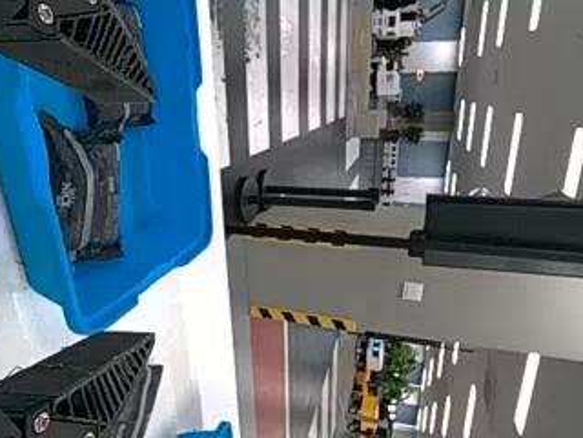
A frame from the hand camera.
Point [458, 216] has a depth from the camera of 1.70 m.
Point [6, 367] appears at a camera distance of 0.34 m.
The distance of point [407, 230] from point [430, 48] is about 9.48 m.
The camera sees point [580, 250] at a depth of 1.55 m.
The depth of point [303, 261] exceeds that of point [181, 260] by 2.27 m.
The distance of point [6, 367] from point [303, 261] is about 2.43 m.
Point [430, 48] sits 10.37 m from the camera.
